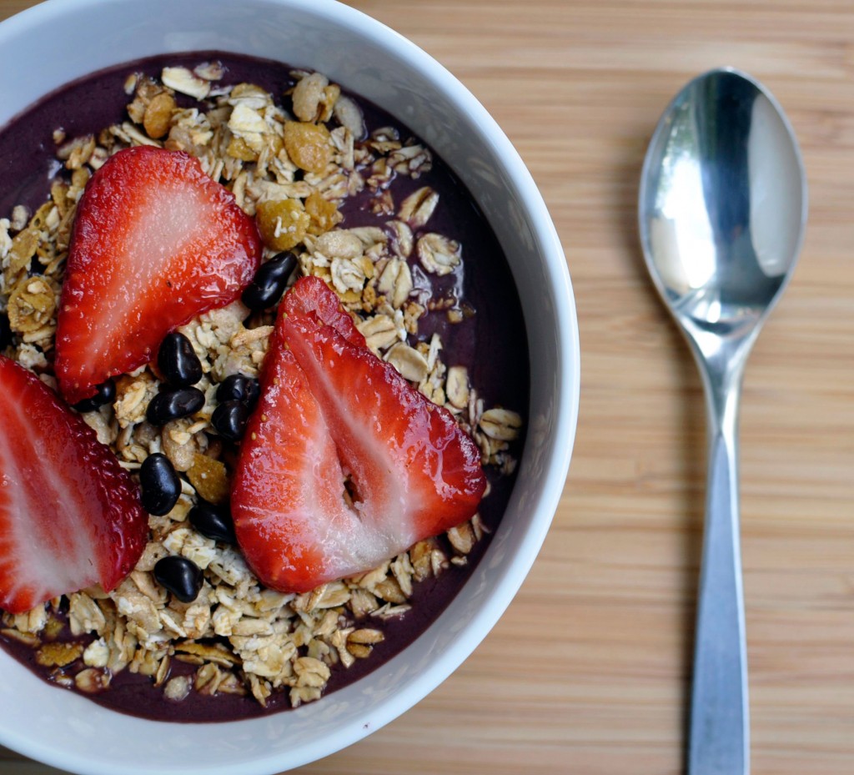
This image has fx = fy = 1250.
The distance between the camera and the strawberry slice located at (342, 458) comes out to 20 cm.
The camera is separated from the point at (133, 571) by 19 cm.
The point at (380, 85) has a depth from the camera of 20 cm.
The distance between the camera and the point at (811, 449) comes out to 22 cm.
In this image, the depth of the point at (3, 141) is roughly 20 cm.
